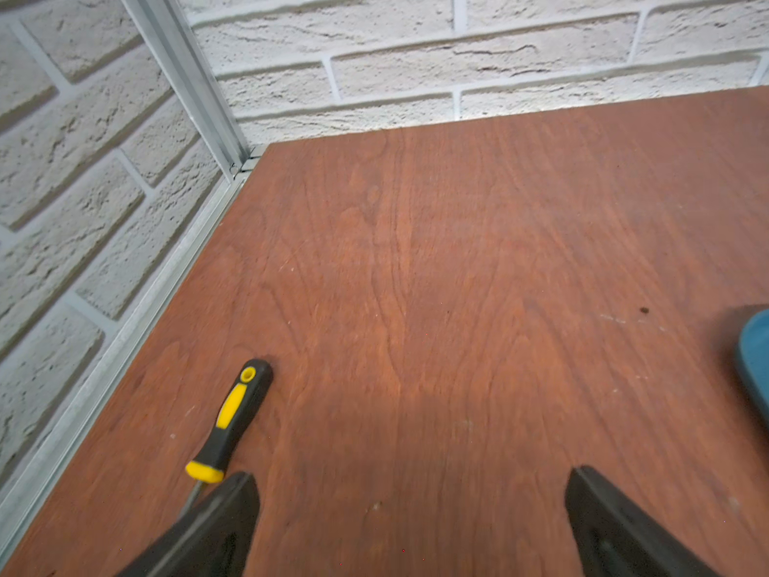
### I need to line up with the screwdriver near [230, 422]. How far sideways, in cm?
9.8 cm to the left.

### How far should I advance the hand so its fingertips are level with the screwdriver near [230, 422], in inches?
About 2.4 in.

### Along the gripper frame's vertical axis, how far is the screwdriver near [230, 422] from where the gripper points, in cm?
4.9 cm down.

